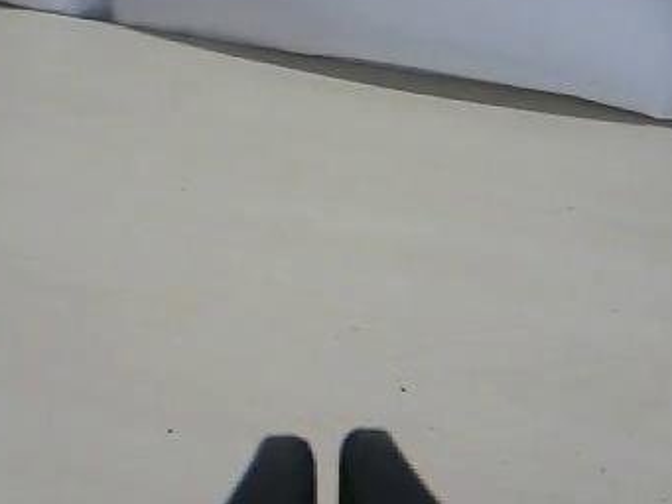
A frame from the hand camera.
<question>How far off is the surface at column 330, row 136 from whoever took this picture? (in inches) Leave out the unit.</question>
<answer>24.1</answer>
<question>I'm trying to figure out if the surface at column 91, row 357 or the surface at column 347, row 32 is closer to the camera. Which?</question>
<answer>surface at column 91, row 357</answer>
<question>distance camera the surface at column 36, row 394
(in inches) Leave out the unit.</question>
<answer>15.2</answer>
